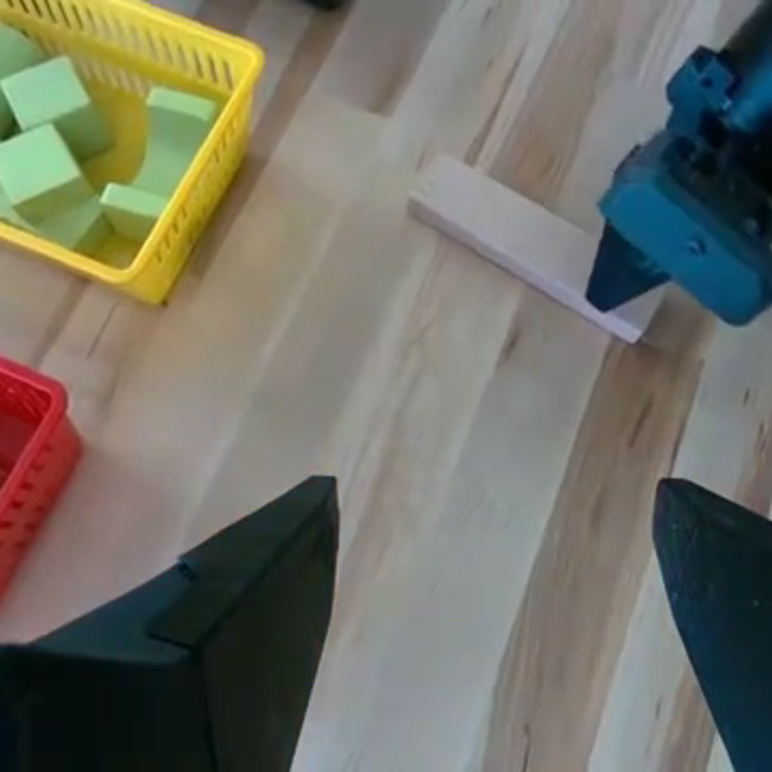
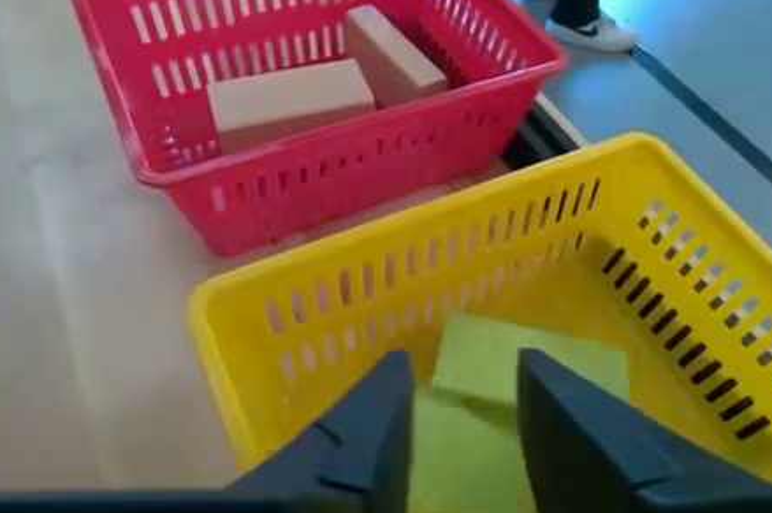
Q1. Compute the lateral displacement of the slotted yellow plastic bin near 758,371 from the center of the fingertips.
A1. Right: 0.093 m

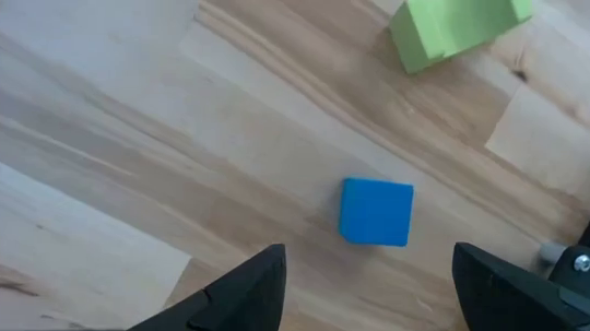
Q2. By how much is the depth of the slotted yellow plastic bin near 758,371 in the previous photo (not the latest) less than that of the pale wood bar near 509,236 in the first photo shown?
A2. 0.142 m

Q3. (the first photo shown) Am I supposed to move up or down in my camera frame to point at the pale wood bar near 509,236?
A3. Up

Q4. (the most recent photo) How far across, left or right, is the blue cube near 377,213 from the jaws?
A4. Right: 0.008 m

